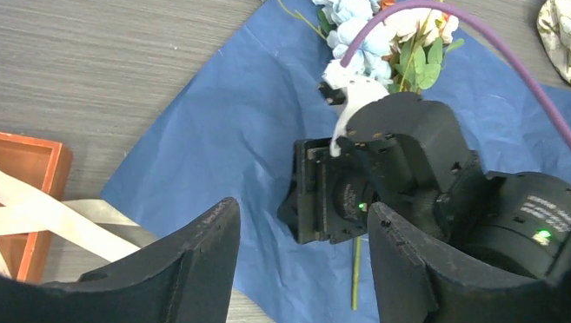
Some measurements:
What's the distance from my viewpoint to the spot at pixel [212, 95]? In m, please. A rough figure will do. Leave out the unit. 0.46
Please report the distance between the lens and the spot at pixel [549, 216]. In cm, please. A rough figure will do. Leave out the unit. 20
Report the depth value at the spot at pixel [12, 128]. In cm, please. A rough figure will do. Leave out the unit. 40
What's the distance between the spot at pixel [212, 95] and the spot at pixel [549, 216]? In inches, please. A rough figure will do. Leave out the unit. 15
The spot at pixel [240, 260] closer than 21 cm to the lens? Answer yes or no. no
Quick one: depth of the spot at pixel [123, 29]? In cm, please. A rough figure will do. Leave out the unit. 45
